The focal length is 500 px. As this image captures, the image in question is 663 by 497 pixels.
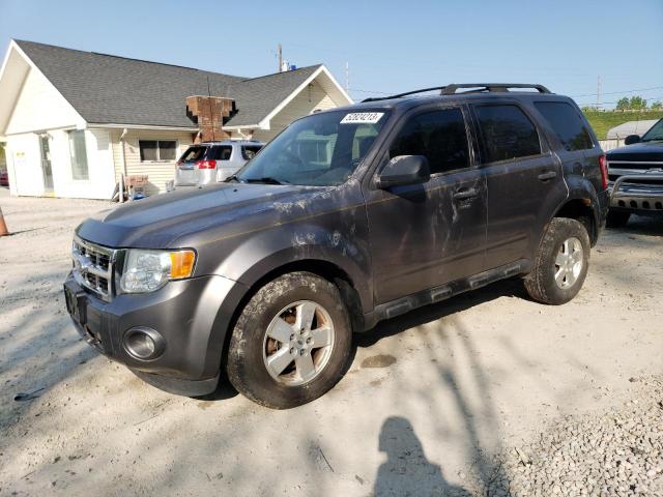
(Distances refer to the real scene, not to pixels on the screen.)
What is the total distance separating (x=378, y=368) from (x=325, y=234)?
1163mm

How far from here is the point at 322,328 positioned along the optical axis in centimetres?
318

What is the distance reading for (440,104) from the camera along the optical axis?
3.88 meters

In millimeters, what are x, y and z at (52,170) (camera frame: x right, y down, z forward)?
(-11482, -3217, 20734)

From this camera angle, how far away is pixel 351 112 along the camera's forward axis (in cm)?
397

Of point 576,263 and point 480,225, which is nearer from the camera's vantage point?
point 480,225

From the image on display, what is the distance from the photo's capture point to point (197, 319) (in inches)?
106

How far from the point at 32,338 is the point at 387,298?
3.14 metres

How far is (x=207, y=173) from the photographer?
42.9 feet

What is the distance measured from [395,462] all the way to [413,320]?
204 cm

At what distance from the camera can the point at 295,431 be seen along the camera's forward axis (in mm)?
2902

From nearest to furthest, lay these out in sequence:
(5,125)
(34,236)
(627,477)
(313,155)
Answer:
(627,477), (313,155), (34,236), (5,125)

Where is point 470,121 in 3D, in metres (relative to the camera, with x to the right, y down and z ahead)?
(1.11, -1.01, 4.00)

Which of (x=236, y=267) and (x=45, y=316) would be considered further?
(x=45, y=316)

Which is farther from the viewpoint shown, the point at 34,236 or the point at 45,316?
the point at 34,236

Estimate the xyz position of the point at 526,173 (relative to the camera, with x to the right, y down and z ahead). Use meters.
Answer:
(1.64, -0.63, 4.23)

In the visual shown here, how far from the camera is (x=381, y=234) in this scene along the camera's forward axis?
3373mm

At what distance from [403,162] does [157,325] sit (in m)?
1.80

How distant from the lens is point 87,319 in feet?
9.77

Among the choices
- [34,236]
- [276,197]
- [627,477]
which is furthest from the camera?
[34,236]

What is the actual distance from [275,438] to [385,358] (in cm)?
124

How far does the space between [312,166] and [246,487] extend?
2.20 meters

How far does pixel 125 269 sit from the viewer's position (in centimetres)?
278
